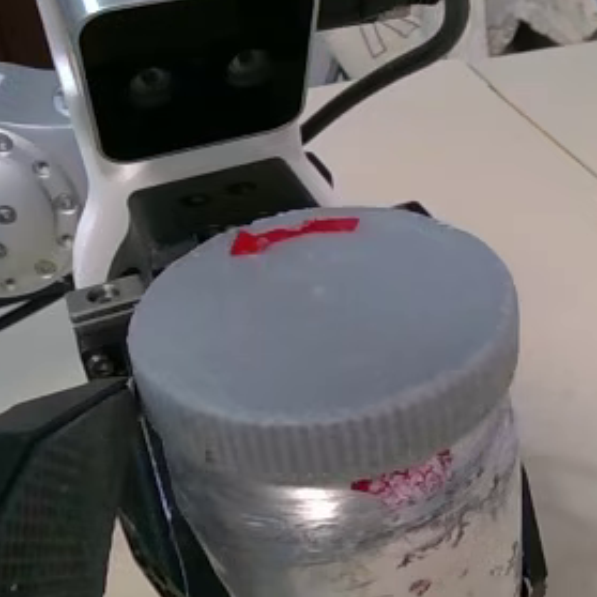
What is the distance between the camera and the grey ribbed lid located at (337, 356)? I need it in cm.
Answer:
10.0 cm
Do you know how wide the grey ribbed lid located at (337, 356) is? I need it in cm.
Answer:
4.9 cm
